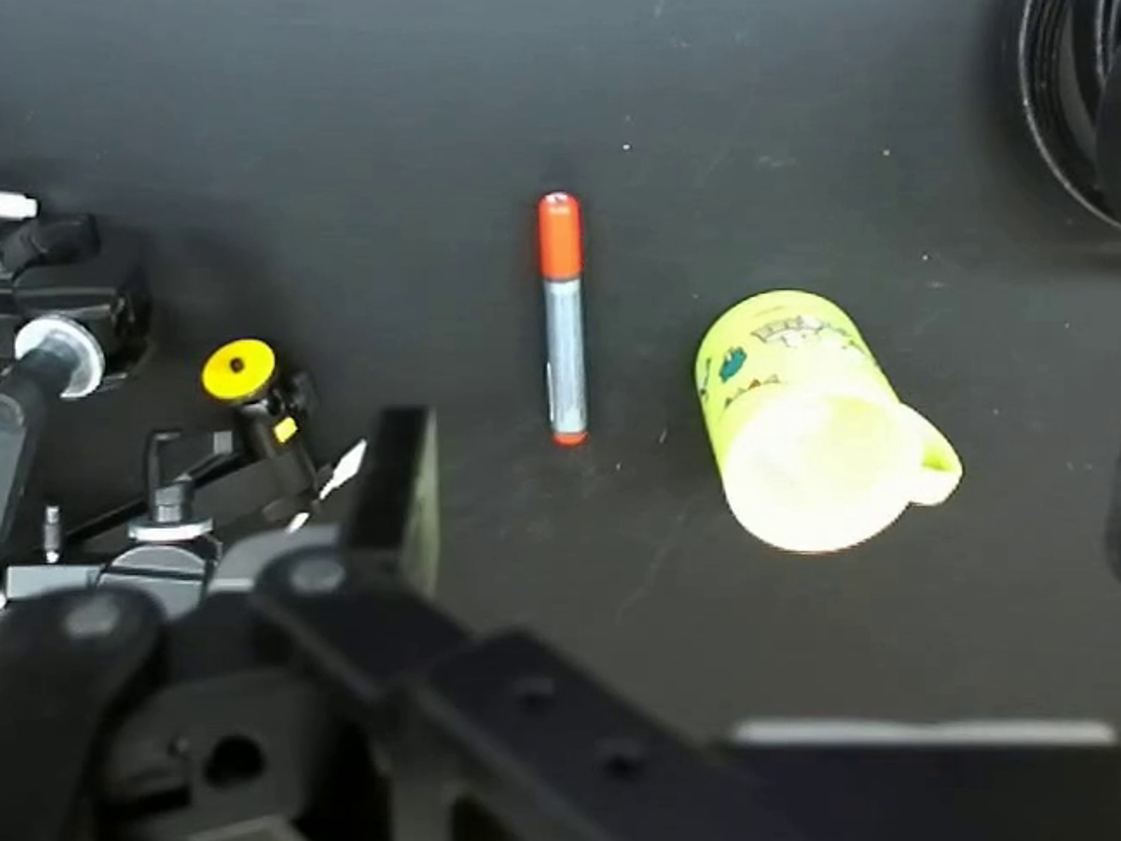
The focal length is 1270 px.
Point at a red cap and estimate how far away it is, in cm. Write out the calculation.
Location: (558, 206)
Edge pixels: (561, 192), (561, 278)
Size in the image = 278 - 192 = 86 px
Physical size ~ 4.1 cm
Depth = focal length * physical size / size in the image = 1270 * 4.1 / 86 = 60.5 cm
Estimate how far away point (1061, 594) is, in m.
0.714
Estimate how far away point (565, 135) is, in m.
0.577
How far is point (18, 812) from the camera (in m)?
0.085
